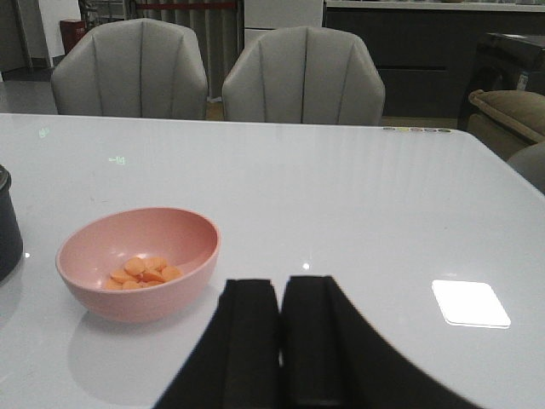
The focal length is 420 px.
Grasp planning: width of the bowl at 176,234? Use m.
0.122
